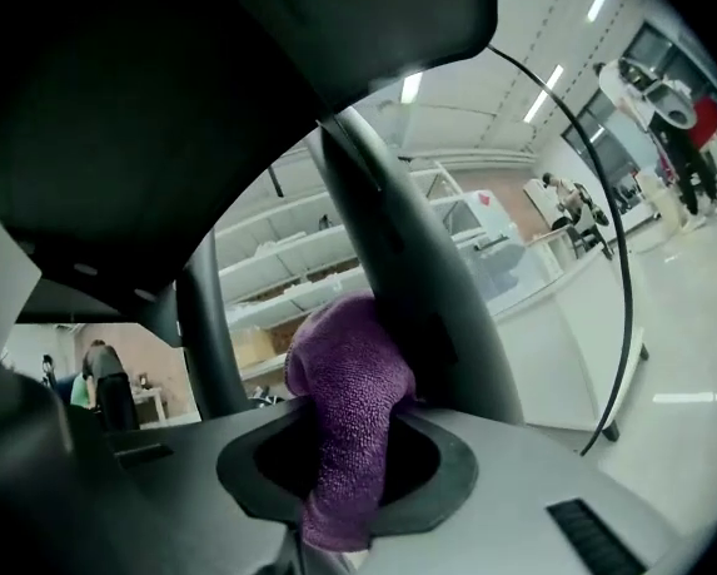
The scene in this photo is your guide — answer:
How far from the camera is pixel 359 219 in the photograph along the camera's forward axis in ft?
0.324

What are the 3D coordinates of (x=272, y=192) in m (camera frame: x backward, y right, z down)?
(-2.360, -1.182, -1.331)

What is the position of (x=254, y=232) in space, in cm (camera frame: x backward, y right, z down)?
(-175.4, -104.7, -57.1)

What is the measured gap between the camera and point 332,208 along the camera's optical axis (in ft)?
6.449

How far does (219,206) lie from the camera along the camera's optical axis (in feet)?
0.416

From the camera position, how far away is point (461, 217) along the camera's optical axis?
6.693ft

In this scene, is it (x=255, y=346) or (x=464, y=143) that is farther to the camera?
(x=464, y=143)

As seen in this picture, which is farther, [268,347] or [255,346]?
[268,347]

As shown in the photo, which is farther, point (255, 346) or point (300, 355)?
point (255, 346)

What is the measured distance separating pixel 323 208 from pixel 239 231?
870 millimetres

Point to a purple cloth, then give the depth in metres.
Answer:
(350, 405), 0.076 metres

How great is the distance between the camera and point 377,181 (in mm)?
92

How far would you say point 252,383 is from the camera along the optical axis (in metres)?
1.730

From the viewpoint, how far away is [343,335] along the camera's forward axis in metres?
0.094

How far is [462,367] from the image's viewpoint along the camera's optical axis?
6.8 cm

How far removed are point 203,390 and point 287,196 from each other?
282.1cm

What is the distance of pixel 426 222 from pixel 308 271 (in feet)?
6.915

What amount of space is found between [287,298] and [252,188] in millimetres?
1837
